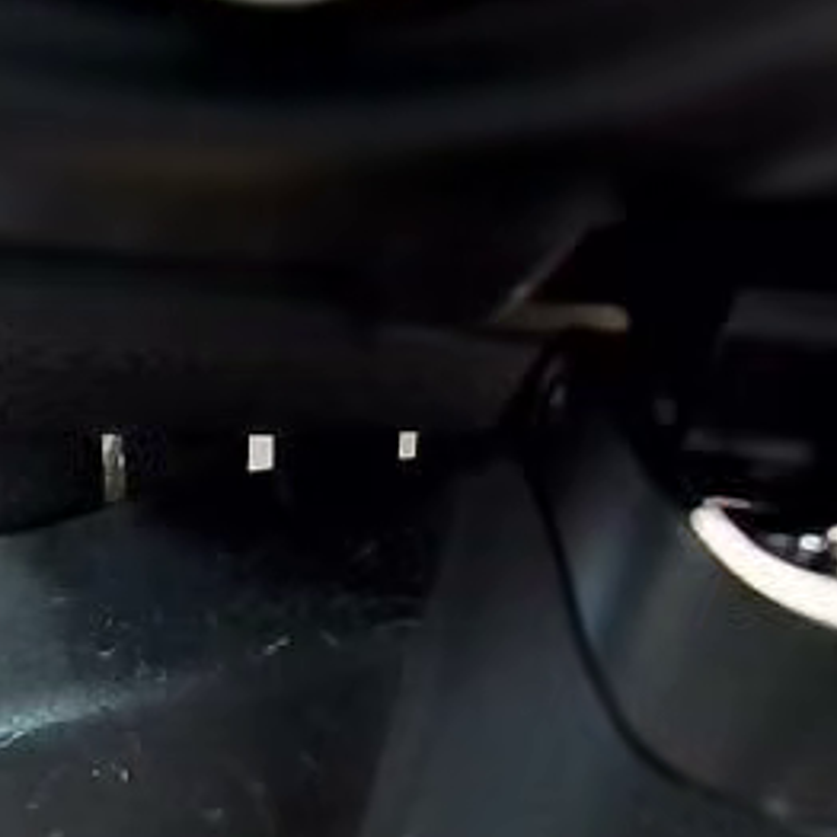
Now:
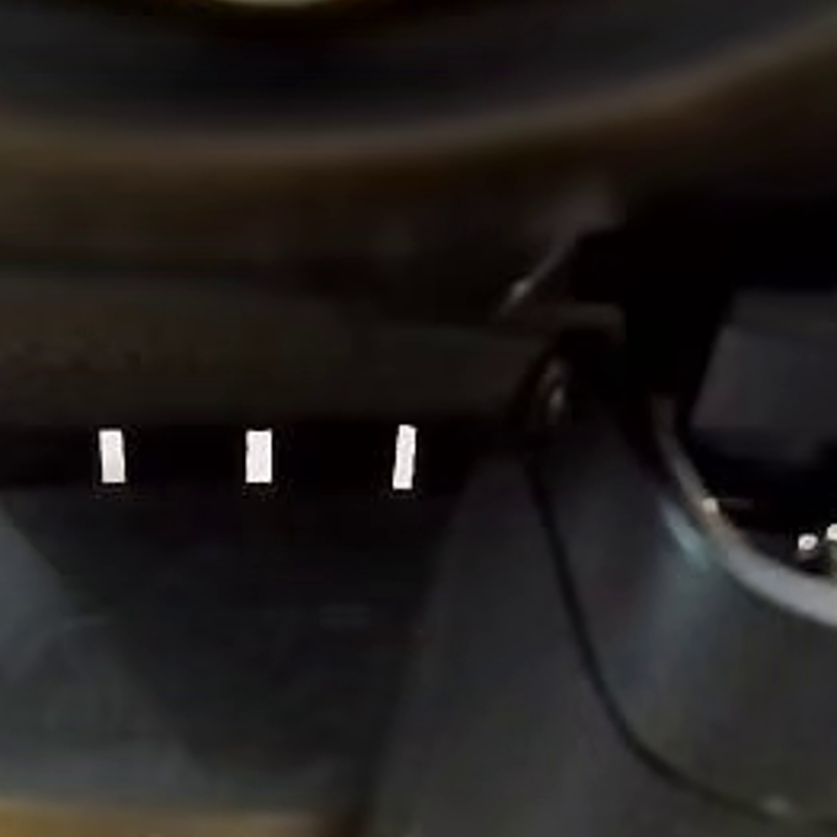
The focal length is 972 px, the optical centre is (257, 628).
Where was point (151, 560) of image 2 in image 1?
moved
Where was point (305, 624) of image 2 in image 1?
moved
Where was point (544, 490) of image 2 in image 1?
on the gripper
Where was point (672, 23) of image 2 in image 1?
on the gripper
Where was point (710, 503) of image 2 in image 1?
on the gripper
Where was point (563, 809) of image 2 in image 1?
on the gripper
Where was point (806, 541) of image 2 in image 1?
on the gripper
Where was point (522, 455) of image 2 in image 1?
on the gripper
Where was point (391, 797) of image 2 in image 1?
on the gripper
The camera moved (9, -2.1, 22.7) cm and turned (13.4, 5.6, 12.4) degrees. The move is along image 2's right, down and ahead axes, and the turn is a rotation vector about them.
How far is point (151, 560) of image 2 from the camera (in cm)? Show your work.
Match in image 1: it moved, so can't triangulate
Depth by eye ~ 8.8 cm
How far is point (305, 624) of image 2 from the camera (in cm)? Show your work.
Match in image 1: it moved, so can't triangulate
Depth by eye ~ 8.3 cm
